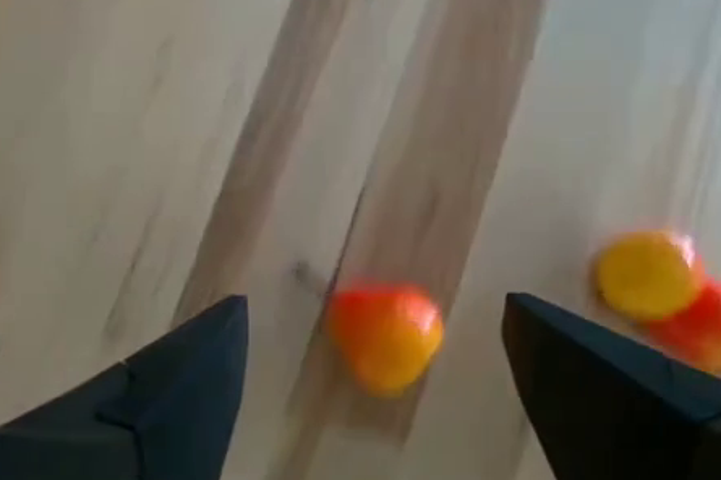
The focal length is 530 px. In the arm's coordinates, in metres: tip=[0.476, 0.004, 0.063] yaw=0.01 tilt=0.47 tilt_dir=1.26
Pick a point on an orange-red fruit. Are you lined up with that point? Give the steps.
Orange-red fruit: at (712, 334)
Going straight down, the gripper lands at: (342, 297)
Offset right in the picture ≈ 0.124 m
Offset up in the picture ≈ -0.012 m
Picture right, in the arm's axes = (cos(yaw), sin(yaw)) = (cos(0.01), sin(0.01)) = (1.000, 0.010)
Picture up, in the arm's axes = (-sin(yaw), cos(yaw)) = (-0.010, 1.000)
Move = offset right · picture right + offset up · picture up = 0.124 · (1.000, 0.010) + (-0.012) · (-0.010, 1.000) = (0.124, -0.011) m
Target = tip + move = (0.476, 0.004) + (0.124, -0.011) = (0.600, -0.007) m
Distance to move = √(0.124² + (-0.011)²) = 0.124 m
Lined up (within 0.02 m)? 0.124 ≥ 0.02, so no
